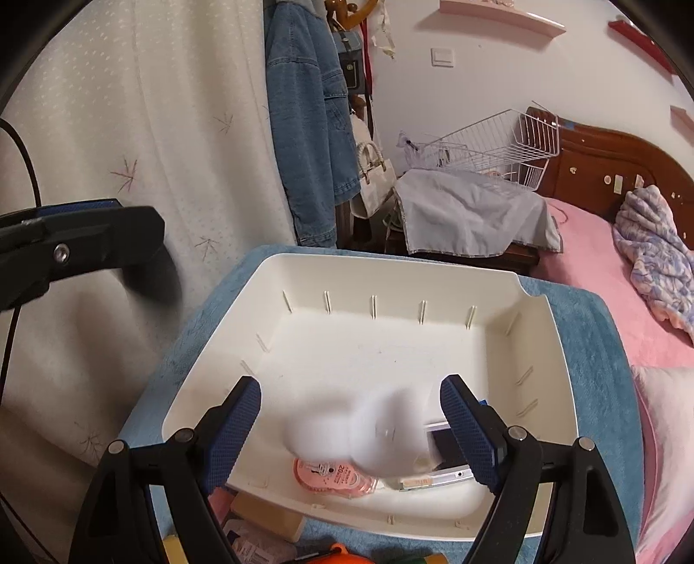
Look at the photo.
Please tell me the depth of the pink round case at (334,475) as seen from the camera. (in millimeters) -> 191 mm.
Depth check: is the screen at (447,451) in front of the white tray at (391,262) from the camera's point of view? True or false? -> True.
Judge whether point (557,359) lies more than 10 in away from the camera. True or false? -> False.
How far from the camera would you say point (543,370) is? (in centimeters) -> 19.2 cm.
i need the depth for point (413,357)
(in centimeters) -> 28.5 cm.
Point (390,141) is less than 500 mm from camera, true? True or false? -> False.
